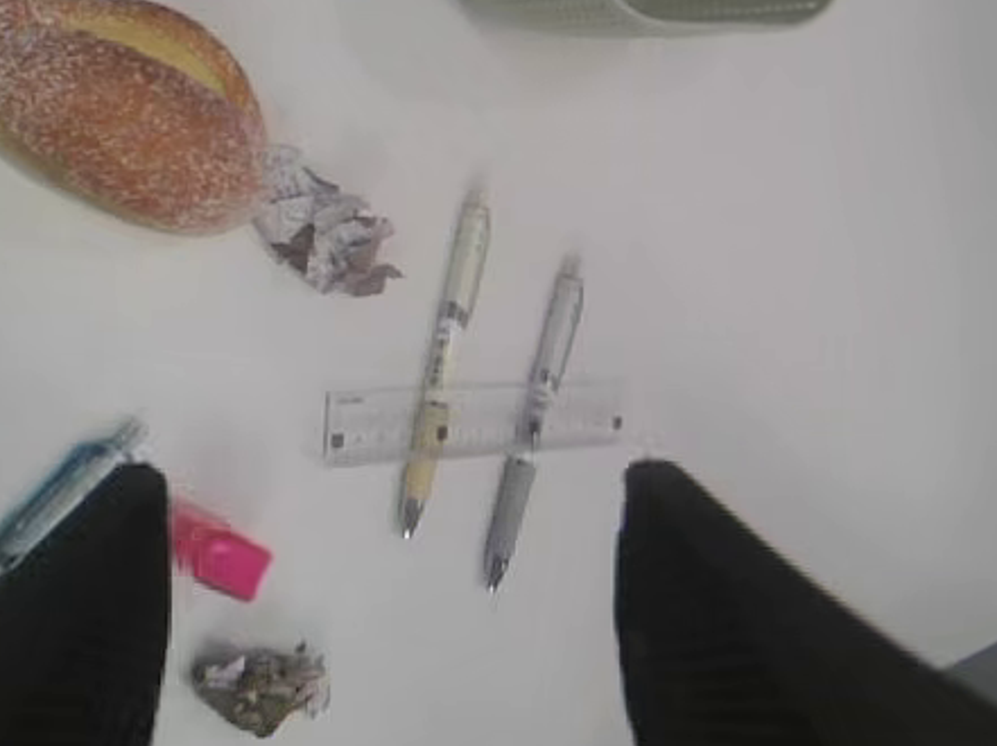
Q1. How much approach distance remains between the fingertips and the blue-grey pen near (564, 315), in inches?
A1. 13.5

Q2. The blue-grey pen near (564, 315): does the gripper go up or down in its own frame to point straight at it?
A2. down

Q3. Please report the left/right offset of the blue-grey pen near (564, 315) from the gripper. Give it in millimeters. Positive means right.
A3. +77

